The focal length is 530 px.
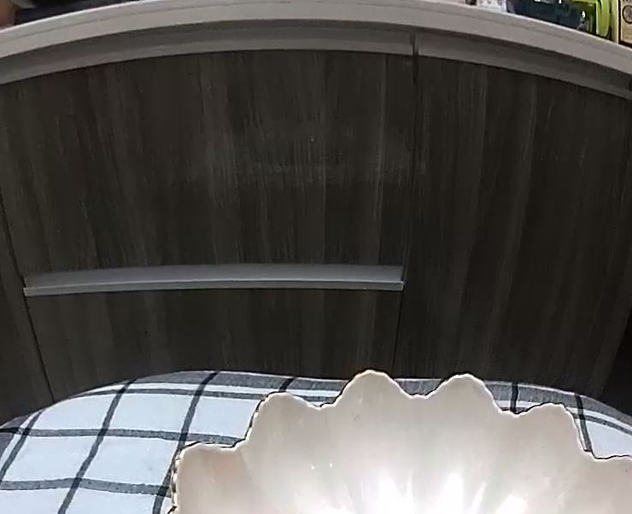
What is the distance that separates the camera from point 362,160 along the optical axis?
0.71 m

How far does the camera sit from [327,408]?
296mm

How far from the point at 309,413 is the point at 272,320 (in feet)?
1.65

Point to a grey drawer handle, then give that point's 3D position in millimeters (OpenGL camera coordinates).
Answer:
[216,279], at (-144, -32, -756)

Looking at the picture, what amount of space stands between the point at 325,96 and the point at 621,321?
0.59 meters

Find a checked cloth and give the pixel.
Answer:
(49,487)

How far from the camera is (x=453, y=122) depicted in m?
0.70

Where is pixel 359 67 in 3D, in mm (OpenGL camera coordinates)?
(64, 253, -663)

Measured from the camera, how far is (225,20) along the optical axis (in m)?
0.61

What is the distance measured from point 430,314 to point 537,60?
424 mm

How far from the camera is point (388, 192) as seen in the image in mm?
729

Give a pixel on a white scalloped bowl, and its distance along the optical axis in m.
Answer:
(476, 470), 0.290 m

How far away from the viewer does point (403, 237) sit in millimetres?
756

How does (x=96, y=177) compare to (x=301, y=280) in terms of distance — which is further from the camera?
(x=301, y=280)

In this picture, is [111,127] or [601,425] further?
[111,127]

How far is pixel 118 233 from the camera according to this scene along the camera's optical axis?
72.4 centimetres

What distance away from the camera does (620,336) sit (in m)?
0.79

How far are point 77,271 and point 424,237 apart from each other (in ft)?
1.69

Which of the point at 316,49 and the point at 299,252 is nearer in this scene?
the point at 316,49

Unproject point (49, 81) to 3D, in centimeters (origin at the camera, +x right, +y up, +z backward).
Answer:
(-34.0, 26.2, -62.9)
